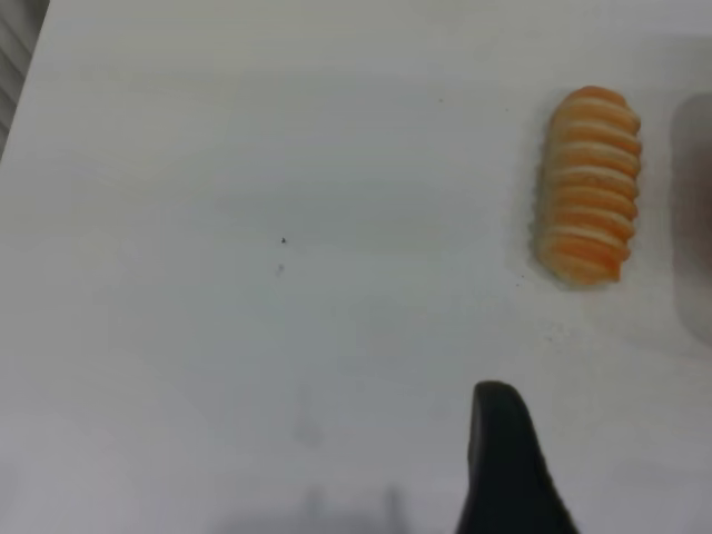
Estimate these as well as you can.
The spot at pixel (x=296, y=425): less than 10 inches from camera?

No

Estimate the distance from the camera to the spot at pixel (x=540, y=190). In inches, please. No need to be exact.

The camera sees the spot at pixel (x=540, y=190) at a depth of 20 inches.

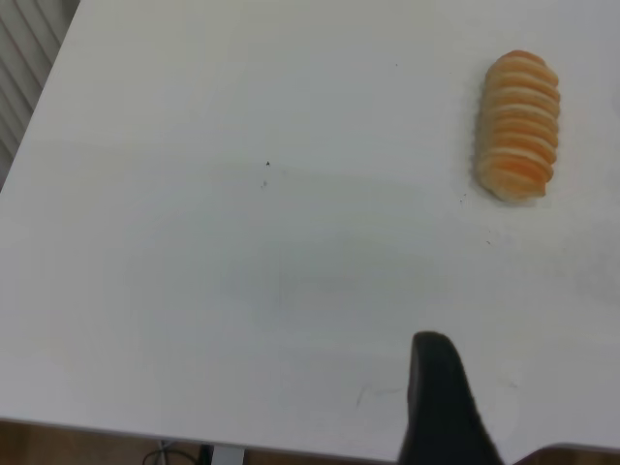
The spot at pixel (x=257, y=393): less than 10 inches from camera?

No

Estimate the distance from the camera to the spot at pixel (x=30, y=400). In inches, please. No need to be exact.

The camera sees the spot at pixel (x=30, y=400) at a depth of 16 inches.

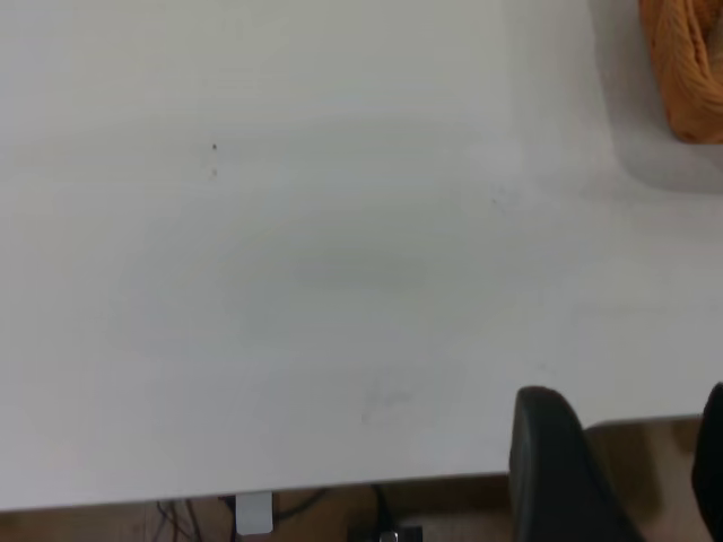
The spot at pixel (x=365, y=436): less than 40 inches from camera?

Yes

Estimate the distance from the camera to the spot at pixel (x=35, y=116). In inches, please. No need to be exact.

The camera sees the spot at pixel (x=35, y=116) at a depth of 19 inches.

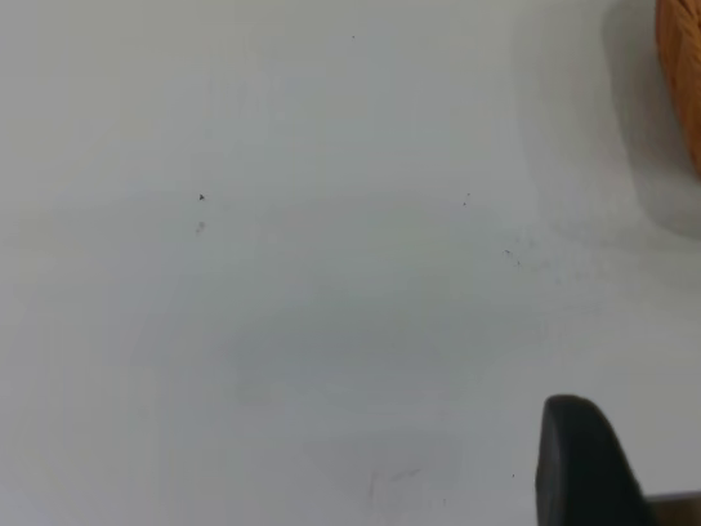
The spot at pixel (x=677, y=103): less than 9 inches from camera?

No

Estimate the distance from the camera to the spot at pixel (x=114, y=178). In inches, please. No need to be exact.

The camera sees the spot at pixel (x=114, y=178) at a depth of 20 inches.

